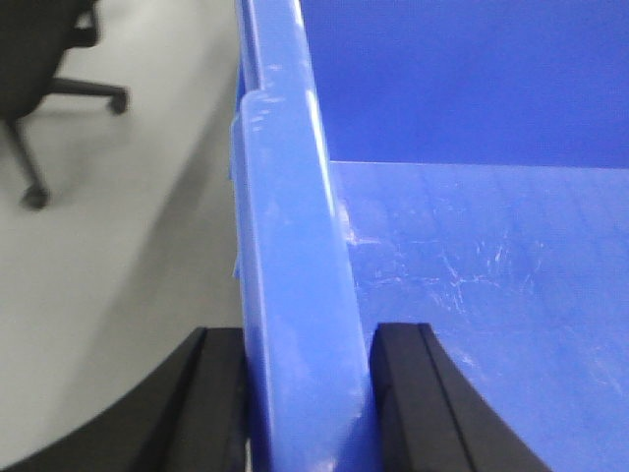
- blue bin in view: YES
